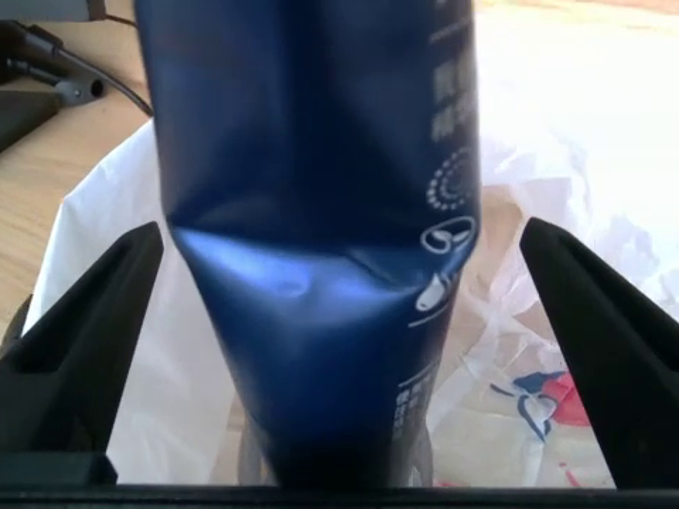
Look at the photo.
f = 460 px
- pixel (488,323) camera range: 19.1cm
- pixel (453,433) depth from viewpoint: 16.9cm
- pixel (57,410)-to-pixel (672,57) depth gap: 21.8cm
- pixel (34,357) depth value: 7.4cm
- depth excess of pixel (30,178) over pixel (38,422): 22.6cm
